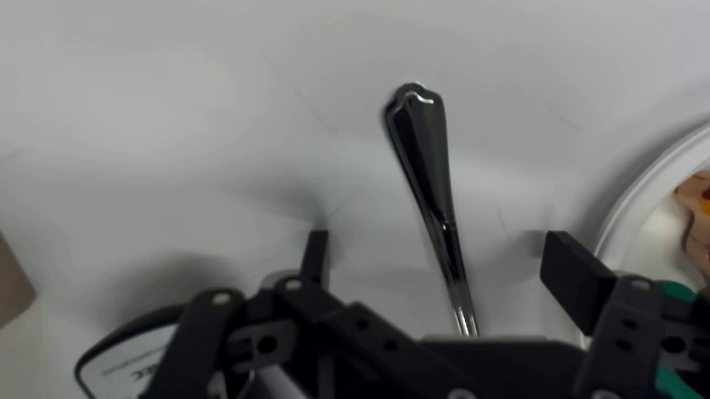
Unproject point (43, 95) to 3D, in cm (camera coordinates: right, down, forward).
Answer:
(-11.0, -3.7, 14.2)

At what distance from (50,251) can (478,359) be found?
0.161m

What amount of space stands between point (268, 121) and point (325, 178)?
0.030m

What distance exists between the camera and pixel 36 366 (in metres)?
0.169

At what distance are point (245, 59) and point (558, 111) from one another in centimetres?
11.7

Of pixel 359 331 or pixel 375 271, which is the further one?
pixel 375 271

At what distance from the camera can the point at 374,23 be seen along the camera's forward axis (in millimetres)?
142

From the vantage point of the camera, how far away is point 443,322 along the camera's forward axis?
17.4cm

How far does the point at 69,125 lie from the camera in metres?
0.145

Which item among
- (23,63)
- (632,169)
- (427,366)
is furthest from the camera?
(632,169)

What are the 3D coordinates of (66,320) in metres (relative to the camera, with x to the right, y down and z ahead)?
(-0.118, 0.049, 0.164)

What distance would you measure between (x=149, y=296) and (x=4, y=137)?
0.251 feet

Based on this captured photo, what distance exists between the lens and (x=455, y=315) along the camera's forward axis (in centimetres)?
17.3

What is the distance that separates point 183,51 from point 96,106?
1.46 inches

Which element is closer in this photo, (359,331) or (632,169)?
(359,331)

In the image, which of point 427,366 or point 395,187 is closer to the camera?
point 427,366

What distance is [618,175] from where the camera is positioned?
161 millimetres

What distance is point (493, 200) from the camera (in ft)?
0.530

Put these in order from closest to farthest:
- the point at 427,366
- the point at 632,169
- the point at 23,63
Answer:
the point at 427,366 < the point at 23,63 < the point at 632,169

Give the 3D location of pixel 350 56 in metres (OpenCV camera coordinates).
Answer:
(-0.003, -0.051, 0.144)

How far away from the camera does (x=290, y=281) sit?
11.3cm

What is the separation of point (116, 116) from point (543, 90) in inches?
6.11

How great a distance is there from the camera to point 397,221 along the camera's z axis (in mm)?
161
